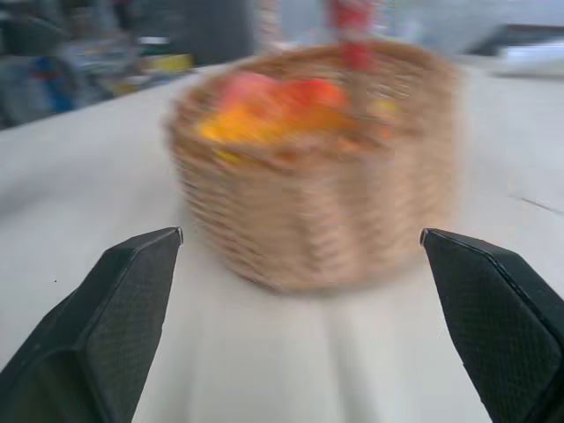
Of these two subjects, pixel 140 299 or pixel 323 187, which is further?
pixel 323 187

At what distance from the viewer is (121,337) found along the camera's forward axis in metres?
0.065

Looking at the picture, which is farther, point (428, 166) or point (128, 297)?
point (428, 166)

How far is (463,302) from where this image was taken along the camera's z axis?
0.265 ft

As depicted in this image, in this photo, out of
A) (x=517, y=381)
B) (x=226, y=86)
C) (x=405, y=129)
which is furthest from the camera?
(x=226, y=86)

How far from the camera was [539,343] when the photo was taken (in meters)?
0.058

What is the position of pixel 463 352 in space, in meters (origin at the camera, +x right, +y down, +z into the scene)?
(0.044, 0.033, 0.081)

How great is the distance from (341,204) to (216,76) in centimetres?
18.0

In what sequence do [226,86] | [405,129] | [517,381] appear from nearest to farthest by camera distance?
1. [517,381]
2. [405,129]
3. [226,86]

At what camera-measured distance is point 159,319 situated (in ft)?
0.274

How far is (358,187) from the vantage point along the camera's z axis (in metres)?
0.171

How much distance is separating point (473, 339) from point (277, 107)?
20.6cm

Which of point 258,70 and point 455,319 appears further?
point 258,70

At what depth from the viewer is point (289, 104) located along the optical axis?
0.815 ft

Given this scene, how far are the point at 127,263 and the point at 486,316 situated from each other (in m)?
0.075

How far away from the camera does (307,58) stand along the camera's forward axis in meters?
0.321

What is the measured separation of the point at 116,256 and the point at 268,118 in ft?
0.618

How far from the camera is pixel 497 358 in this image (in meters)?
0.068

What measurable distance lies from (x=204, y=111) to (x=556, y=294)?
244 millimetres

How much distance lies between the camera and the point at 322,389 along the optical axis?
0.574 feet

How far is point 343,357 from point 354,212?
3.10 inches

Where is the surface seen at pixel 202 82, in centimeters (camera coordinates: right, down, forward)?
(-6.1, -10.4, 28.3)

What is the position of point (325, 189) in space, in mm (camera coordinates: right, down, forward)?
(24, -11, 174)
